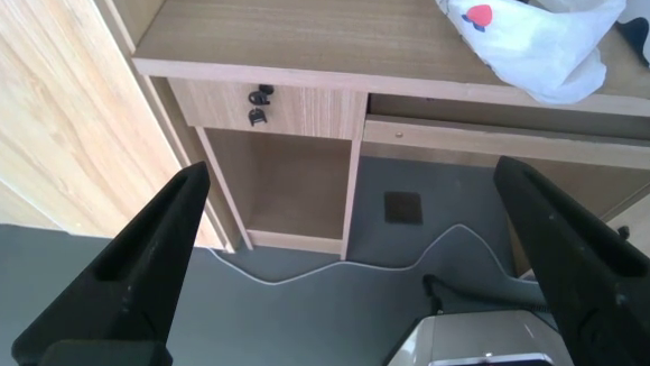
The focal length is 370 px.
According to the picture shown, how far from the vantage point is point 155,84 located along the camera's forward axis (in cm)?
56.0

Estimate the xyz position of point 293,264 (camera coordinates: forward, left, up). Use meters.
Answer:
(1.091, 0.092, -0.238)

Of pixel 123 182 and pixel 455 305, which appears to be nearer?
pixel 123 182

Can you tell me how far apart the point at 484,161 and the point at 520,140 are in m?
0.74

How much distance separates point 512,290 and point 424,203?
347 mm

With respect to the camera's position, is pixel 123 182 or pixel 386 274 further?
pixel 386 274

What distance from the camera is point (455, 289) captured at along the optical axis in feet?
3.46

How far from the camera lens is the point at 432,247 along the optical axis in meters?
1.12

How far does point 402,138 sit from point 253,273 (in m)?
0.66

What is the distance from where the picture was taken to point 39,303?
1036 mm

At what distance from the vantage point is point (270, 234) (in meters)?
1.01

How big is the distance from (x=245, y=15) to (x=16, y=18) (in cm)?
28.8

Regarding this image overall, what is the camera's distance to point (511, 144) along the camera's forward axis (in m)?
0.58

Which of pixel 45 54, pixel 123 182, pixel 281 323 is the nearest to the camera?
pixel 45 54

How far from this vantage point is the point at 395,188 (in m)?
1.24

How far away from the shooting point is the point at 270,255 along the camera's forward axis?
110.4 centimetres

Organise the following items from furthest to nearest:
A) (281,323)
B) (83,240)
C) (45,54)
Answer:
(83,240) > (281,323) > (45,54)

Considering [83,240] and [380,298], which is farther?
[83,240]

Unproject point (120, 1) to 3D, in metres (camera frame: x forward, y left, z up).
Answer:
(0.469, 0.258, 0.228)

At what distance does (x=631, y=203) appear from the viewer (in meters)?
0.69

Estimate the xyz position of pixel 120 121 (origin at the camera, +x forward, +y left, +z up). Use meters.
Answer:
(0.610, 0.336, 0.100)

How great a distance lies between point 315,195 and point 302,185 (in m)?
0.05

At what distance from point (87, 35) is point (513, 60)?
519mm
